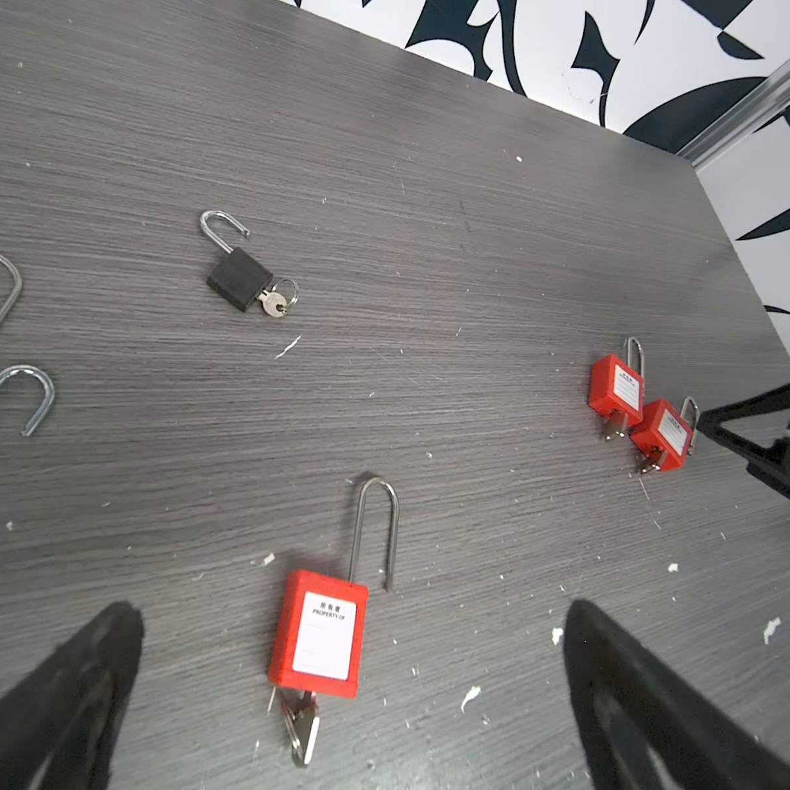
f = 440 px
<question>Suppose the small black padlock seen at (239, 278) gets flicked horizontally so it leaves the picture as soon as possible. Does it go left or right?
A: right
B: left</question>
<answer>B</answer>
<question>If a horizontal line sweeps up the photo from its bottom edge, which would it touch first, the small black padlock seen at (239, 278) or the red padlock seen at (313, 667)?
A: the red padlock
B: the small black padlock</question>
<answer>A</answer>
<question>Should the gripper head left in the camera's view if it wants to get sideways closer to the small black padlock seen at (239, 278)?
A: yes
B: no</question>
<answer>A</answer>
